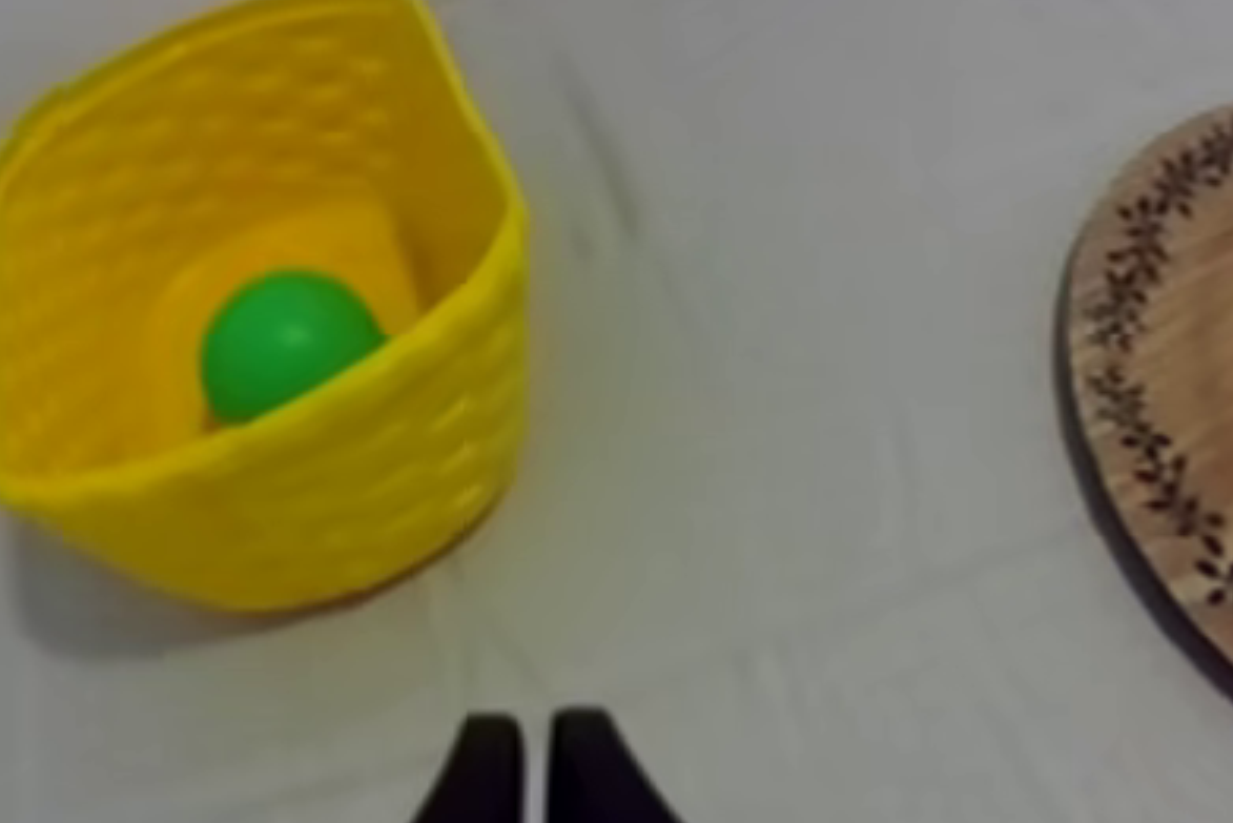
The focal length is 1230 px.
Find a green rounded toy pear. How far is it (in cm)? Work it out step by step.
Pixel: (285, 345)
Endpoints: (202, 380), (352, 294)
Size in pixels = √((352 - 202)² + (380 - 294)²) = 173 px
Actual size ≈ 6.4 cm
Depth = focal length · actual size / size in pixels = 1230 · 6.4 / 173 = 45.5 cm
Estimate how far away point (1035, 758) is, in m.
0.347
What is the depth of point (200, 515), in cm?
35.7
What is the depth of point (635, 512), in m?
0.430
